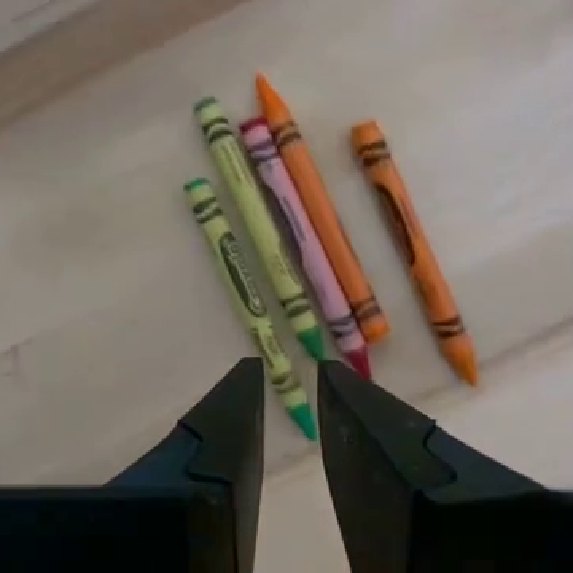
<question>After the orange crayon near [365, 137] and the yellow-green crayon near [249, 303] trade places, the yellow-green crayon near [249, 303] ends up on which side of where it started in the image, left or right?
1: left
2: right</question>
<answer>2</answer>
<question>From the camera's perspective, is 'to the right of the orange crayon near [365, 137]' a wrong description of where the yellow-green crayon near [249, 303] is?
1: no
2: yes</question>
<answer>2</answer>
